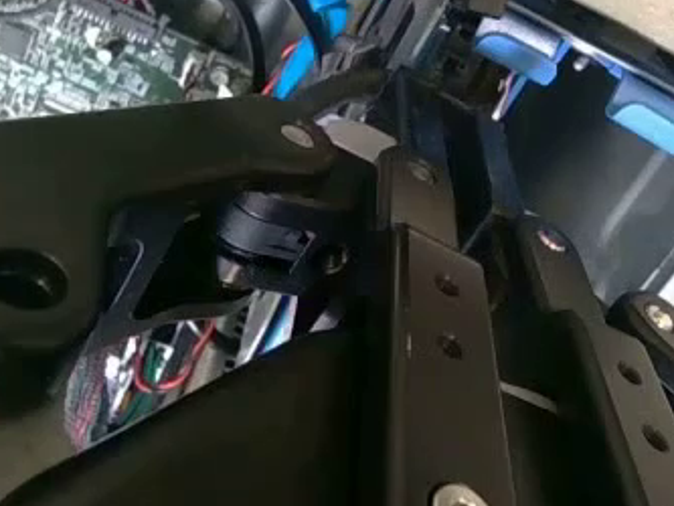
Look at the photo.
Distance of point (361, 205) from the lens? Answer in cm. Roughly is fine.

11

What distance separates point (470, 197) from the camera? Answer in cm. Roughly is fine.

13

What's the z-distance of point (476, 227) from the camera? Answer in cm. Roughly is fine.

13

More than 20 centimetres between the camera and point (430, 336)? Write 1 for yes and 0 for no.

0

